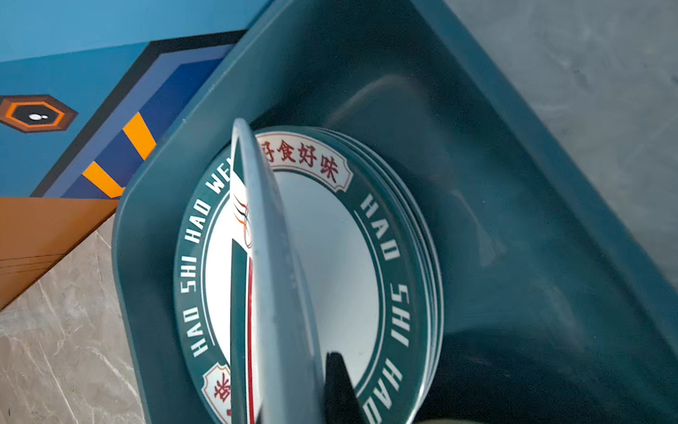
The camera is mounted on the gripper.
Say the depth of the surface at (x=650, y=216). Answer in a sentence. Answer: The camera depth at the surface at (x=650, y=216) is 5.6 inches.
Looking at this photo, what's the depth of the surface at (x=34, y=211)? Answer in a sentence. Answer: From where the picture was taken, the surface at (x=34, y=211) is about 12.3 inches away.
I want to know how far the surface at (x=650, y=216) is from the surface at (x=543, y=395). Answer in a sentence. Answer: The Euclidean distance from the surface at (x=650, y=216) to the surface at (x=543, y=395) measures 3.4 inches.
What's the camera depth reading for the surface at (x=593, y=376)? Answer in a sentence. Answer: The range from the camera to the surface at (x=593, y=376) is 5.8 inches.
